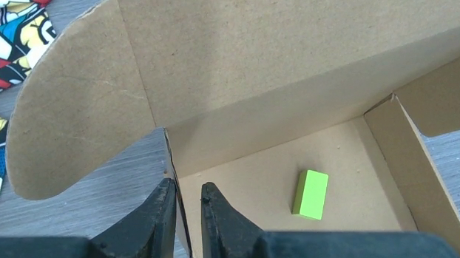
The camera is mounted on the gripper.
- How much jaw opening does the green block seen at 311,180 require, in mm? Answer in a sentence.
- A gripper closing on the green block seen at 311,180 needs an opening of about 31mm.
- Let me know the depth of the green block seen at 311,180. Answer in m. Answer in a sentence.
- From the viewpoint of this photo, the green block seen at 311,180 is 0.354m away.
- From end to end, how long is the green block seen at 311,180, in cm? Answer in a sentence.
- The maximum extent of the green block seen at 311,180 is roughly 5.1cm.
